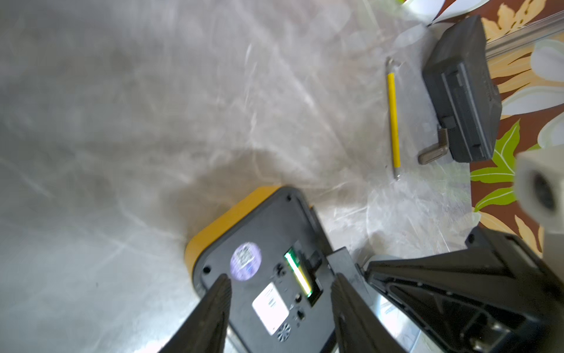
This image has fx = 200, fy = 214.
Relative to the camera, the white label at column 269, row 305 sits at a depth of 0.148 metres.
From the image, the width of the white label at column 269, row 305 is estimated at 0.021 metres.
